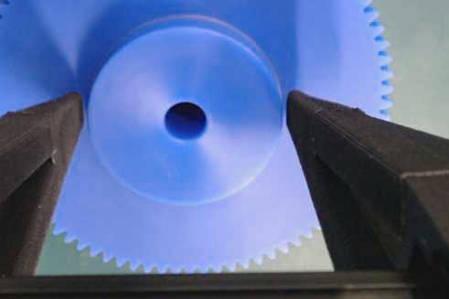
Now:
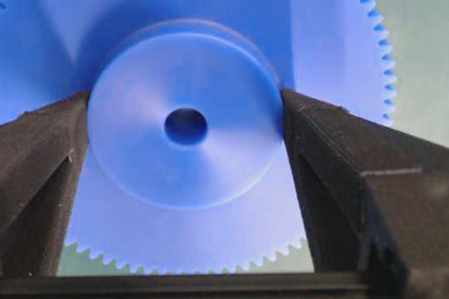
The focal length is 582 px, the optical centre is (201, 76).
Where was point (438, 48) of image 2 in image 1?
out of view
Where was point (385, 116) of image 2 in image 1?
hidden
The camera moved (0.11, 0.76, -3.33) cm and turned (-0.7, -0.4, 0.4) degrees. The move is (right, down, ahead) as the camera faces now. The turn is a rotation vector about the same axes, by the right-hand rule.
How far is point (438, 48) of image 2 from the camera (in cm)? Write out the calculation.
Match in image 1: out of view, so can't triangulate
Depth ≈ 22.7 cm
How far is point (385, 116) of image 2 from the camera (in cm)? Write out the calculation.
Match in image 1: hidden, so can't triangulate
Depth ≈ 17.4 cm
